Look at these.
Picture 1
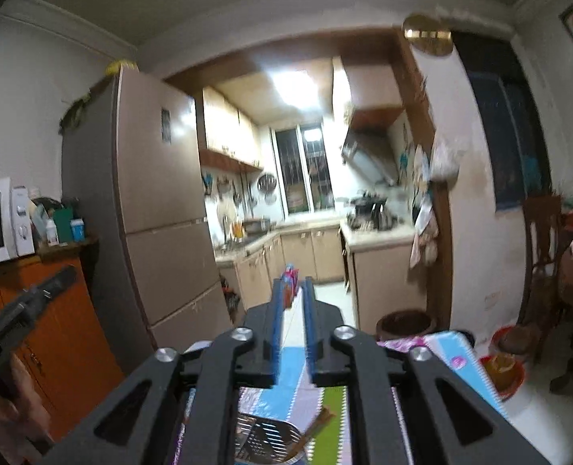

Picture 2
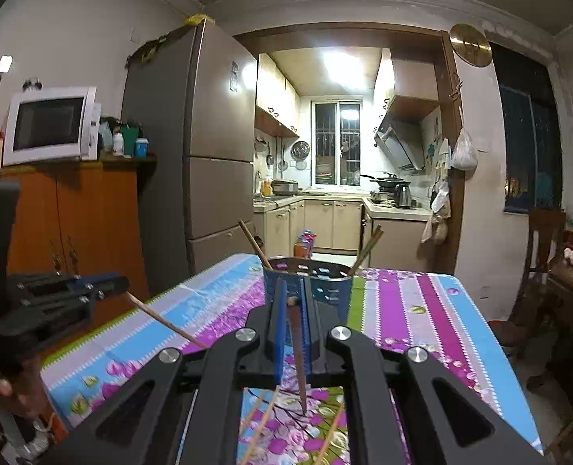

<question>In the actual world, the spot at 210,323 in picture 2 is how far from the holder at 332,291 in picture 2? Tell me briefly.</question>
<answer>Close to 270 millimeters.</answer>
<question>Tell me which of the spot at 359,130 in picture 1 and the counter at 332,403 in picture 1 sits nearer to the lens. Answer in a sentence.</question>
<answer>The counter at 332,403 in picture 1 is closest.</answer>
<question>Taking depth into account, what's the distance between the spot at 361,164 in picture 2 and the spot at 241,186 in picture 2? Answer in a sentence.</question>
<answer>The distance is about 2672 millimeters.</answer>
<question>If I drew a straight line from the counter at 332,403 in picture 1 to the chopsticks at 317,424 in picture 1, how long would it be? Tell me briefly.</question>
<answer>Roughly 279 millimeters in a straight line.</answer>
